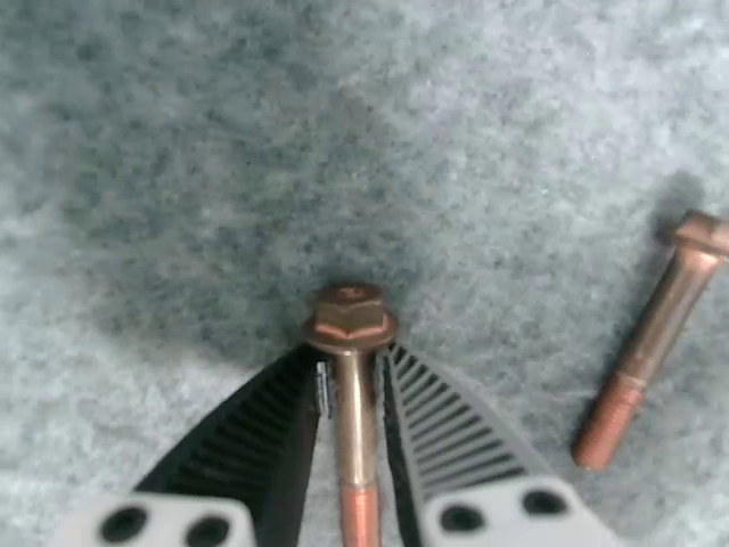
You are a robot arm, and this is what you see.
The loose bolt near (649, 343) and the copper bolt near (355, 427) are 0.08 m apart.
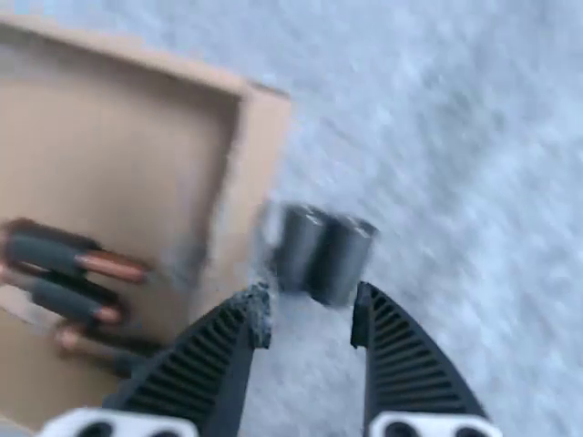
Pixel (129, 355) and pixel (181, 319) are 0.03 m apart.
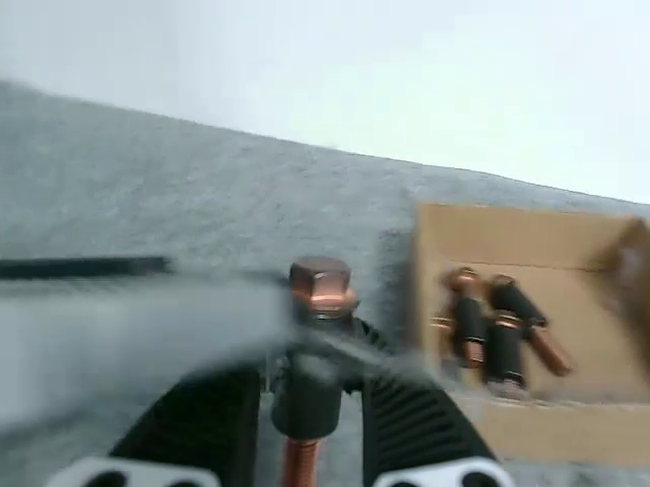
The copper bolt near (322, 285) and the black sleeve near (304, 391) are 0.03 m apart.
